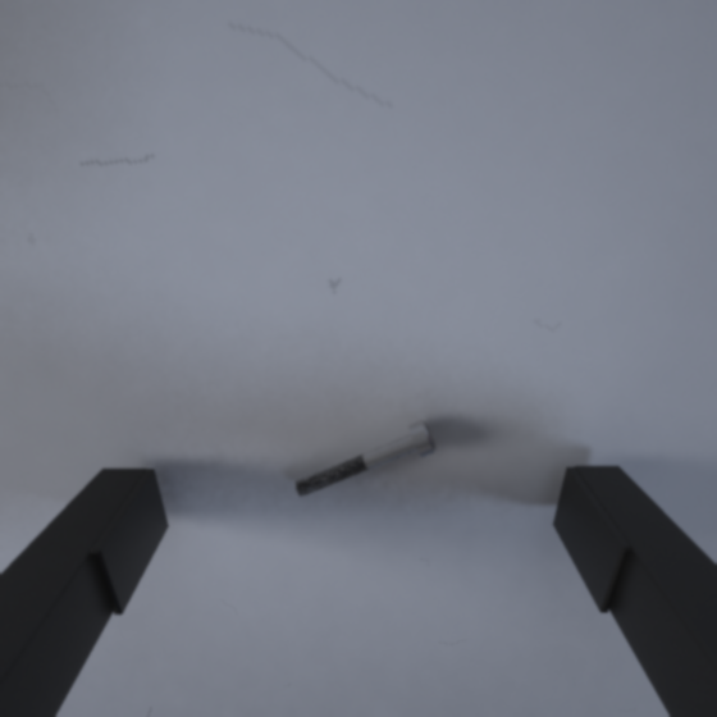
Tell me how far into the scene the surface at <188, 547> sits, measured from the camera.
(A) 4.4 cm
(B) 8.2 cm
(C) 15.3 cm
B
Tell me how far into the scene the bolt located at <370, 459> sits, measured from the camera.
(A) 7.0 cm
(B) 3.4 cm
A
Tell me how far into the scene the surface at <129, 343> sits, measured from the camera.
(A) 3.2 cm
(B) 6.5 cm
B
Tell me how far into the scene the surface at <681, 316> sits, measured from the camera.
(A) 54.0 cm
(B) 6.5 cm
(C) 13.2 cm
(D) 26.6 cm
B
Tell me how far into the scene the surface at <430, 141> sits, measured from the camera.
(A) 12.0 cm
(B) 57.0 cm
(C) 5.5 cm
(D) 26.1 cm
C
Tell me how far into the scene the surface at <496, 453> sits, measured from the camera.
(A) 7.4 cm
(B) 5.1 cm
A
